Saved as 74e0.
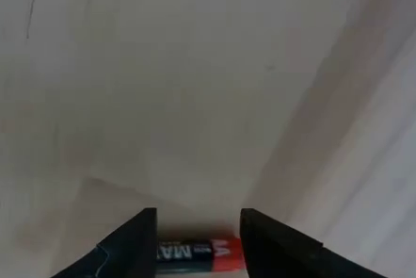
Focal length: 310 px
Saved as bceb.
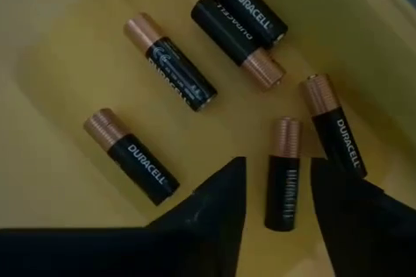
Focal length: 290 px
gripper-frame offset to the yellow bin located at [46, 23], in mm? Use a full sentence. The fingertips will meet the yellow bin located at [46, 23] after a gripper-frame move of 107 millimeters left, 52 millimeters up and 45 millimeters forward.
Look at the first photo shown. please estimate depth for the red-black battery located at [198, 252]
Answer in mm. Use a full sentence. The camera sees the red-black battery located at [198, 252] at a depth of 126 millimeters.
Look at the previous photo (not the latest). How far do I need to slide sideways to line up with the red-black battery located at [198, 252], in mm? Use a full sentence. The lateral shift required before the jaws line up with the red-black battery located at [198, 252] is 2 millimeters right.
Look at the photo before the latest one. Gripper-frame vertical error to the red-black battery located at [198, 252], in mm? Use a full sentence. In end-effector coordinates, the vertical delta from the gripper's pointing axis to the red-black battery located at [198, 252] is 21 millimeters down.
